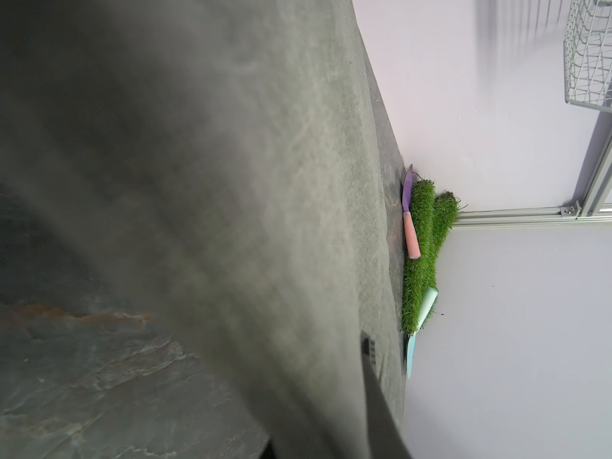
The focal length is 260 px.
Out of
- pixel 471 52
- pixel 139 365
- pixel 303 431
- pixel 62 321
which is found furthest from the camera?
pixel 471 52

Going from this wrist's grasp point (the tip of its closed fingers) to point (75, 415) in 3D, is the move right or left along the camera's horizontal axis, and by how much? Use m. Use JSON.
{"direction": "left", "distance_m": 0.112}

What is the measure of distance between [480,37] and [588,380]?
657 mm

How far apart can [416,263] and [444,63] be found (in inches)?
14.68

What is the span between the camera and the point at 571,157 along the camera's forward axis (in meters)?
0.492

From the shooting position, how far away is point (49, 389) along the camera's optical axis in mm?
120

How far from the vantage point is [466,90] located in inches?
17.64

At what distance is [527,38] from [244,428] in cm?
58.7

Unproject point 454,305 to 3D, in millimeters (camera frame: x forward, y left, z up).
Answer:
(667, -404, -193)

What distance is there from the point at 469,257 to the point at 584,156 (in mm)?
325

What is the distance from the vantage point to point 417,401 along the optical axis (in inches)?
24.43

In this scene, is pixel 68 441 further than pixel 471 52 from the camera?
No

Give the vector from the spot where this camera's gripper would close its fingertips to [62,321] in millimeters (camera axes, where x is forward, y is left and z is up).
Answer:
(28, 115, 12)

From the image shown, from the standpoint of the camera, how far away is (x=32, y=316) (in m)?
0.116

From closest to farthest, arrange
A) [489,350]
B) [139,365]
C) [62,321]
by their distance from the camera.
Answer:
[62,321] < [139,365] < [489,350]

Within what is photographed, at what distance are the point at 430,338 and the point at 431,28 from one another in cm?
64.8

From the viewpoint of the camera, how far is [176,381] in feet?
0.533

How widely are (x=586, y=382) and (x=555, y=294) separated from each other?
171 mm

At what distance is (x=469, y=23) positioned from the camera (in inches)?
14.41

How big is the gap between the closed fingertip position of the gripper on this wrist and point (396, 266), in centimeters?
48.1

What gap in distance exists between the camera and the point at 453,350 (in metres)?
0.624

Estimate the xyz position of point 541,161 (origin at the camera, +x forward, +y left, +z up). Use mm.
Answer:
(519, -519, 139)

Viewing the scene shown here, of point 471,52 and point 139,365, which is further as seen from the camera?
point 471,52

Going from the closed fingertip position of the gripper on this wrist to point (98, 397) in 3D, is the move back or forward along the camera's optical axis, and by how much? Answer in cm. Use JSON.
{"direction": "forward", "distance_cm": 3.7}

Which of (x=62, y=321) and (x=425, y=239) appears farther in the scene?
(x=425, y=239)

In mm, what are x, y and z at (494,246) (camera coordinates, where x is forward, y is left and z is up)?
(674, -527, -46)

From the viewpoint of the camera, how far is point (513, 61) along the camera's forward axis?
0.389 metres
